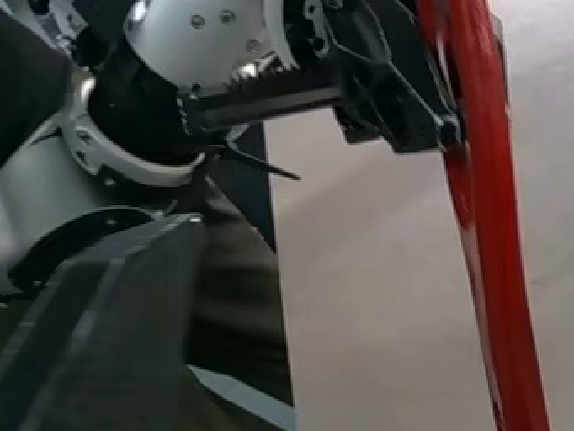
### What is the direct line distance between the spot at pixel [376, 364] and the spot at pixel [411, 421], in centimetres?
4

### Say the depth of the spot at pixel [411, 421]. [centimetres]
28

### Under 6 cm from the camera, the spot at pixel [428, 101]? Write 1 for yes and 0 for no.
0

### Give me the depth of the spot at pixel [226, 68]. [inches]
11

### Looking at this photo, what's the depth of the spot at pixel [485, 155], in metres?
0.09

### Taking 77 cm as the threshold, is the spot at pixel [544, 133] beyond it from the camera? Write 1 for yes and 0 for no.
0

